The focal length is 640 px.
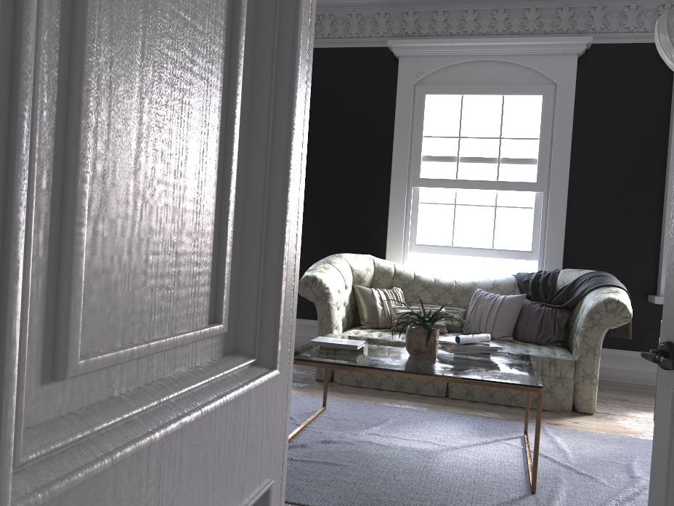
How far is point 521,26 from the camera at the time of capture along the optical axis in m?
6.86

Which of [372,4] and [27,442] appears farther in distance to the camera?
[372,4]

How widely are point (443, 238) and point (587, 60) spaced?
235 cm

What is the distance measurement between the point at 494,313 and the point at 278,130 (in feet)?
17.3

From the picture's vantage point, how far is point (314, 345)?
415 centimetres

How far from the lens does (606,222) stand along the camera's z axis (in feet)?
21.9

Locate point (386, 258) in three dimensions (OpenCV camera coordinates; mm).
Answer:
(540, 60, 7100)

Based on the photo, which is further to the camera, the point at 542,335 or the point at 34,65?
the point at 542,335

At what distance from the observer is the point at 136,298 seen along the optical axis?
2.07ft

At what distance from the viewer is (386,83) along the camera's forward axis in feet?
23.8

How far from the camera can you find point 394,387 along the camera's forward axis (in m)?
5.50

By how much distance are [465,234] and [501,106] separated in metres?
1.40

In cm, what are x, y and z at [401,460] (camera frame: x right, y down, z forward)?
(37, 120, 372)

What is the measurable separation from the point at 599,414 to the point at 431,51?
402 cm

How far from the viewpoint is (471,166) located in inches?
273

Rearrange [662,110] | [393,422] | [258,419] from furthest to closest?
[662,110], [393,422], [258,419]

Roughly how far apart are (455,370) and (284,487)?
8.95 feet

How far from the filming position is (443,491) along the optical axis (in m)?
3.29

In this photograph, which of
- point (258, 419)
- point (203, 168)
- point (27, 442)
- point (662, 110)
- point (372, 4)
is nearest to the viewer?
point (27, 442)

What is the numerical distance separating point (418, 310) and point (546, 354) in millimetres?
1268

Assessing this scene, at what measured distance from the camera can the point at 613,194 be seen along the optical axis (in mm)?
6663

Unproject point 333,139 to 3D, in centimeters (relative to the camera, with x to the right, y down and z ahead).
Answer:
(-5, -130, 740)

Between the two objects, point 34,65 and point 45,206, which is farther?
point 45,206
